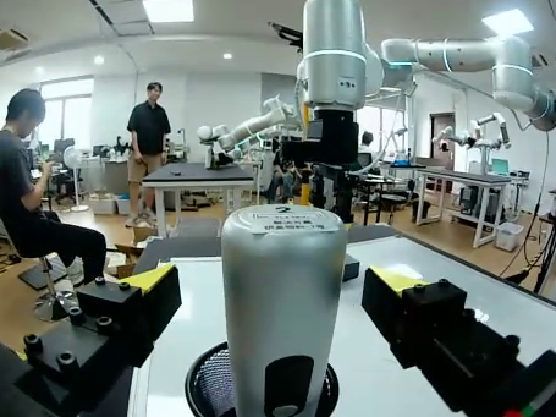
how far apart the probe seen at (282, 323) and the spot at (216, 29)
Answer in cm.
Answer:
About 387.9 centimeters.
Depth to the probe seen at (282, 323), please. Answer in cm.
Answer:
About 8.3 centimeters.
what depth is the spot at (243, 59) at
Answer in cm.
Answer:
About 402.2 centimeters.
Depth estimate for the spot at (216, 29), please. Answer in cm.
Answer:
About 291.1 centimeters.
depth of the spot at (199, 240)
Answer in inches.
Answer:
About 23.5 inches.
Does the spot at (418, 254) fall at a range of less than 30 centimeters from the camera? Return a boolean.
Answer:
False
